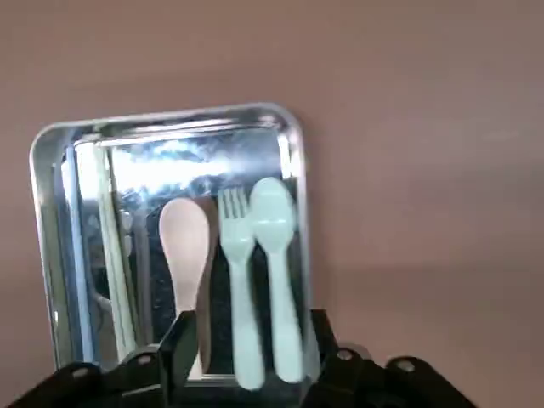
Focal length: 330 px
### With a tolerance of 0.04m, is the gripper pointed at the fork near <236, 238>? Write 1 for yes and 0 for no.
1

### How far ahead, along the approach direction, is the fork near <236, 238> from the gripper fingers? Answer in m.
Looks like 0.098m.

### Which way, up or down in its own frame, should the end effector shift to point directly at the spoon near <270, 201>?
It's up.

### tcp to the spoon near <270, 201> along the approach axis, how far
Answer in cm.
Looks like 9.4cm.

